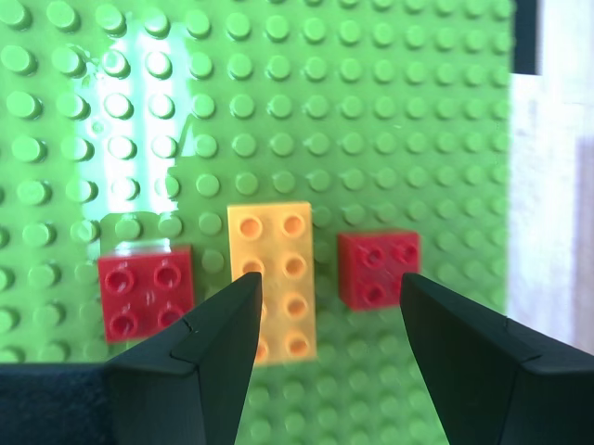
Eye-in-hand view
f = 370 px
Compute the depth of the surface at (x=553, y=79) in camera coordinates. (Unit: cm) Somewhere near 19.3 cm.
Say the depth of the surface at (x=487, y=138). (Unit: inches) Around 7.3 in.
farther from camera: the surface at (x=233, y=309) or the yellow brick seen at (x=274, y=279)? The yellow brick seen at (x=274, y=279) is deeper.
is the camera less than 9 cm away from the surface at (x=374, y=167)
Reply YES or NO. NO
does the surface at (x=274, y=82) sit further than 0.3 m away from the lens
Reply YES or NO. NO
